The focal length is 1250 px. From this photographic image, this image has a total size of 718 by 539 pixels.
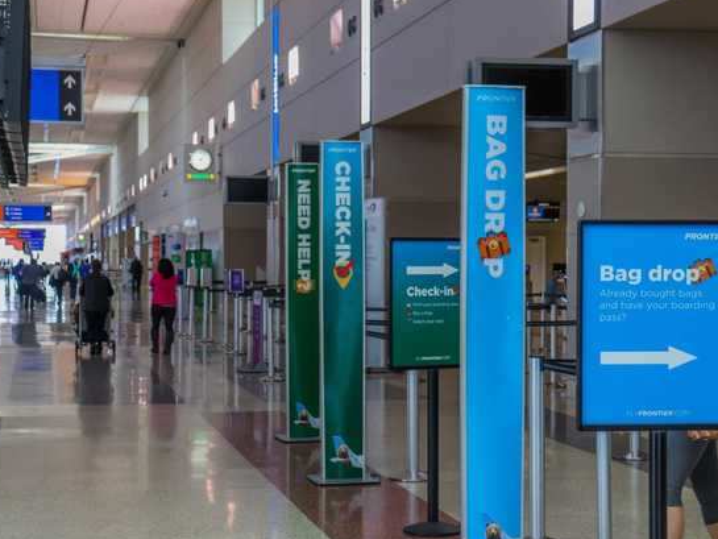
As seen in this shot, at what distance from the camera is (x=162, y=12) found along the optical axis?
36.2m

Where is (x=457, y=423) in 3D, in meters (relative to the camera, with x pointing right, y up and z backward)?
(0.92, -1.44, -11.65)

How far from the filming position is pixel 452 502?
795 centimetres

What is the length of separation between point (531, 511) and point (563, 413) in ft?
17.8

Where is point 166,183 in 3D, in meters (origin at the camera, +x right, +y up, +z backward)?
(-7.09, 3.16, -46.20)

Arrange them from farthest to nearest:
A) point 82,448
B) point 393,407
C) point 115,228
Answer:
point 115,228, point 393,407, point 82,448

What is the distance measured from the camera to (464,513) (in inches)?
231

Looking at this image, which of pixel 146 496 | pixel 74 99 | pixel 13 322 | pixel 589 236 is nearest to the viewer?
pixel 589 236

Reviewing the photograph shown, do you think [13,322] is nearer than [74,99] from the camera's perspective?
No

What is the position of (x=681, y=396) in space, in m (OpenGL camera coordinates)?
(1.13, -0.44, -4.35)

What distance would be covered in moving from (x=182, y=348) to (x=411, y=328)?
1486cm

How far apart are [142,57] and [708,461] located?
134 ft

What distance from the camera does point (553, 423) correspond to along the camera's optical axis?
11641 mm

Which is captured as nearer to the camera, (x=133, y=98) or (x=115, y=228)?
(x=133, y=98)

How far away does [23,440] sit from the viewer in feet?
34.2

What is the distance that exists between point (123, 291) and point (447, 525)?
51064mm

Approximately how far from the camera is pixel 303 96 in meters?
23.5

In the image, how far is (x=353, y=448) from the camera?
27.8 feet

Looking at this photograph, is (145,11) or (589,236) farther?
(145,11)

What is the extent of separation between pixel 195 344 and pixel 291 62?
608 cm

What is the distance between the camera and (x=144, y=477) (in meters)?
8.69

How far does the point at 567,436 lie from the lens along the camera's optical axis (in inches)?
423

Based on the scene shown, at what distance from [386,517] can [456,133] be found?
12013 mm
